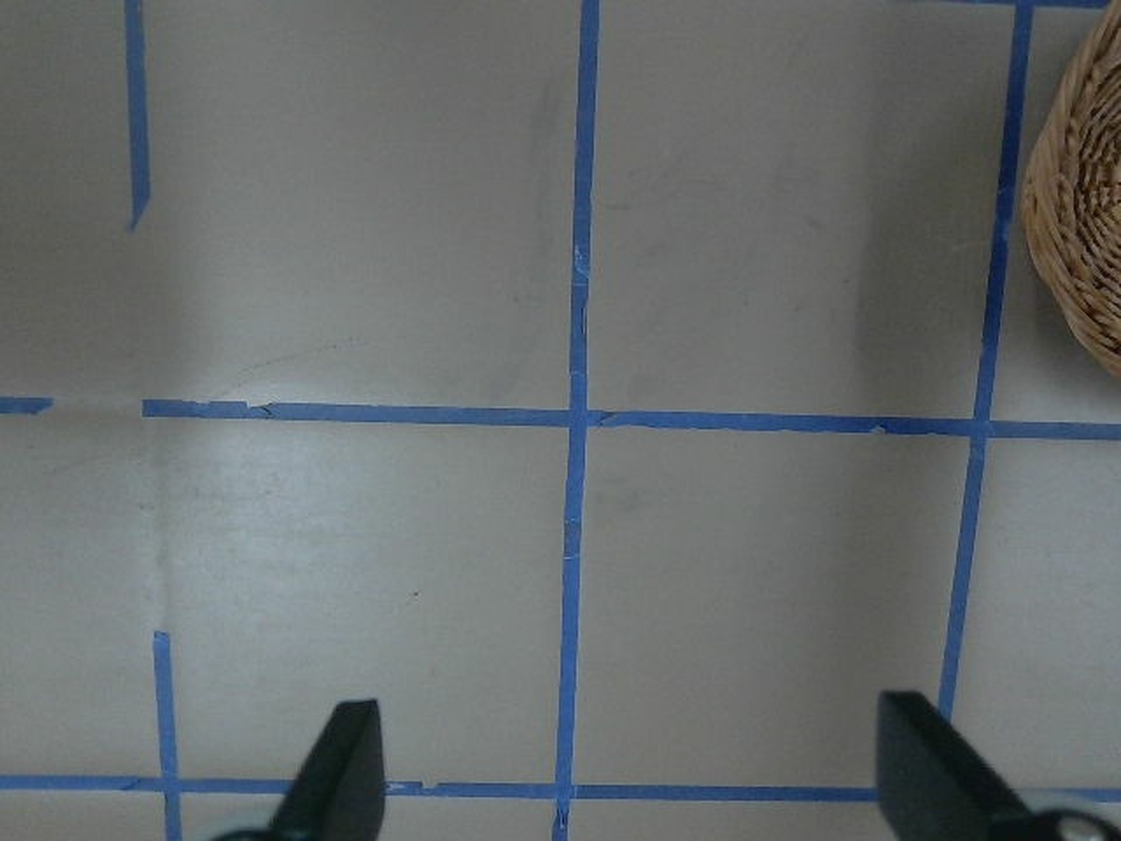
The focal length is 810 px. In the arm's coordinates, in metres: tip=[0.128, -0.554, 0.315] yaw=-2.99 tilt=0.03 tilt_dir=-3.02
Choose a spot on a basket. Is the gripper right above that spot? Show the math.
Basket: pixel (1072, 179)
Spot straight below the gripper: (574, 465)
Error right in the image ≈ 0.234 m
Error up in the image ≈ 0.143 m
Image right, in the arm's axes = (cos(yaw), sin(yaw)) = (cos(-2.99), sin(-2.99)) = (-0.989, -0.151)
Image up, in the arm's axes = (-sin(yaw), cos(yaw)) = (0.151, -0.989)
Move = error right × image right + error up × image up = 0.234 × (-0.989, -0.151) + 0.143 × (0.151, -0.989) = (-0.210, -0.177) m
New position = tip + move = (0.128, -0.554) + (-0.210, -0.177) = (-0.082, -0.731) m
Length of the move = √((-0.210)² + (-0.177)²) = 0.275 m
Lined up (within 0.02 m)? 0.275 ≥ 0.02, so no
